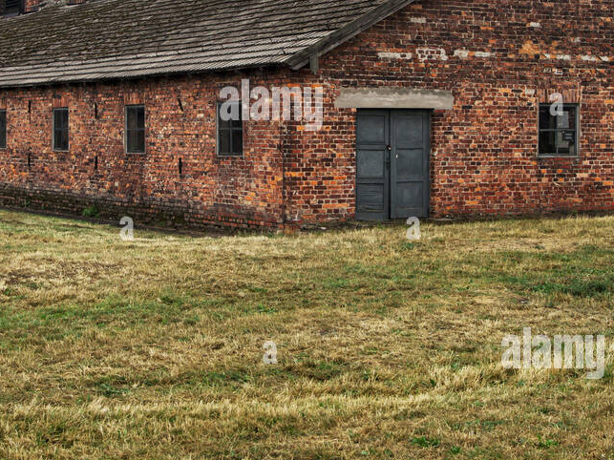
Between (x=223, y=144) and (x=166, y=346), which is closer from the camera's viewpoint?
(x=166, y=346)

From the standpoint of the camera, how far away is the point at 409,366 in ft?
26.1

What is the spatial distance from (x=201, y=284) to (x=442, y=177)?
8.26 m

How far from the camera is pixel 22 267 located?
12.3 meters

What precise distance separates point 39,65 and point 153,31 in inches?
156

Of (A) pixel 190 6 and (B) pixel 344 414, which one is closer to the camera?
(B) pixel 344 414

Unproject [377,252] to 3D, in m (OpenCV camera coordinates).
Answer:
(0.95, 0.30, 13.99)

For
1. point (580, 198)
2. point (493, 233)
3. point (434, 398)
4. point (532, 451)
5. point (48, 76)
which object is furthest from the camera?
point (48, 76)

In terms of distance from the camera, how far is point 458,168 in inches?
742

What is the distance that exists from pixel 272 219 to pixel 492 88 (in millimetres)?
5122

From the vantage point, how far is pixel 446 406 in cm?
683

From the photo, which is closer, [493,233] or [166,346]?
[166,346]

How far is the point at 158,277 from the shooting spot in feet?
39.1

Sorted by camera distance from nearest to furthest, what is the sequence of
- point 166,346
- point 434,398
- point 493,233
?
point 434,398
point 166,346
point 493,233

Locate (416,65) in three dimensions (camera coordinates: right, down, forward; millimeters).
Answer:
(1955, -2932, 18187)

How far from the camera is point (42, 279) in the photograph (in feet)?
38.2

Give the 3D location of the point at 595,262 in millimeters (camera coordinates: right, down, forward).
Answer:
(3677, 411, 13319)

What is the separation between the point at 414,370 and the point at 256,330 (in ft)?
6.15

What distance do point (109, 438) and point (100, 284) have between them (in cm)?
546

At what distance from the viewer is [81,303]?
10407mm

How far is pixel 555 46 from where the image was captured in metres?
19.7

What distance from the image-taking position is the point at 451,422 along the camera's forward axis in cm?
644

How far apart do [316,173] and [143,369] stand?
964 centimetres
